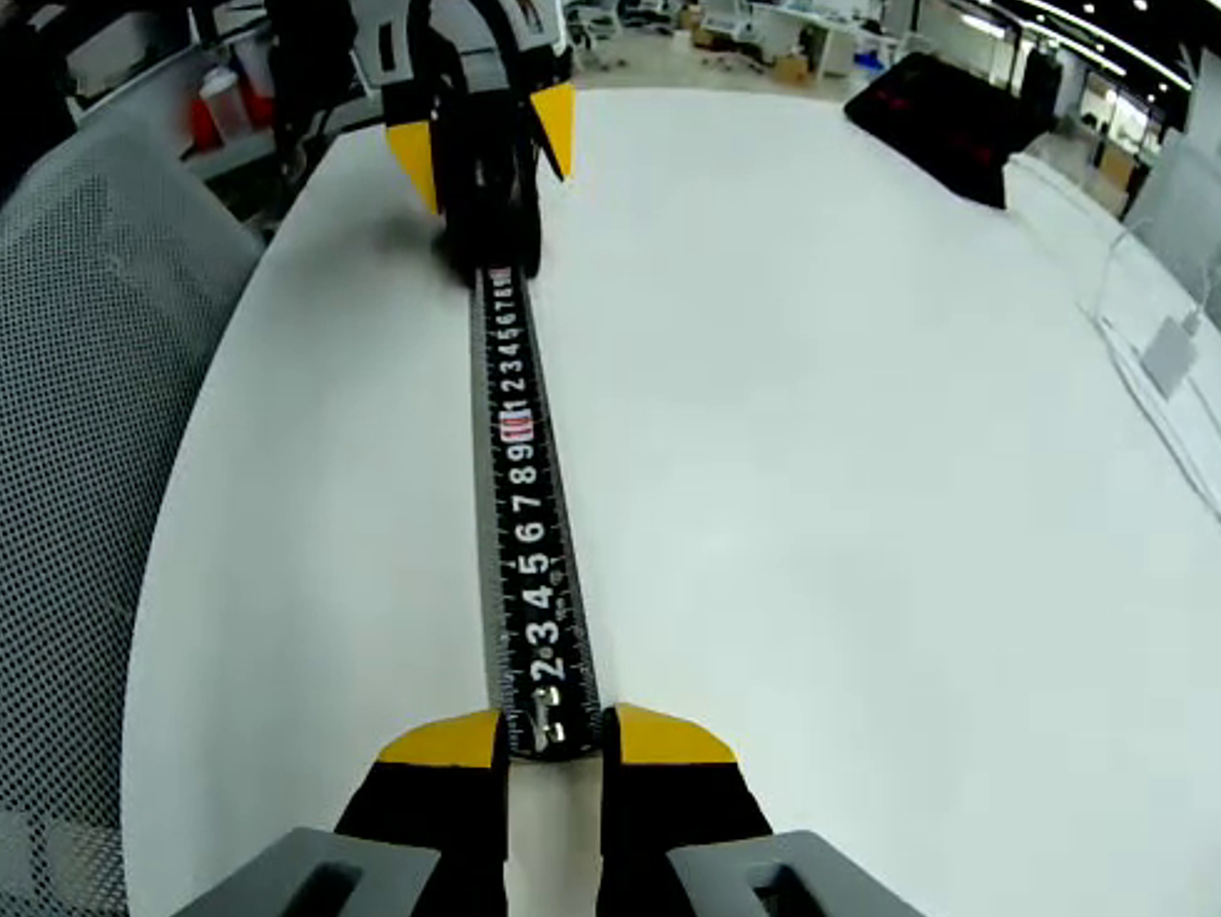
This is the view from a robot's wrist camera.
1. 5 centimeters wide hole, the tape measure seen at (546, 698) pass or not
yes
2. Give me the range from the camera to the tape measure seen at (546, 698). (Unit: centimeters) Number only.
12
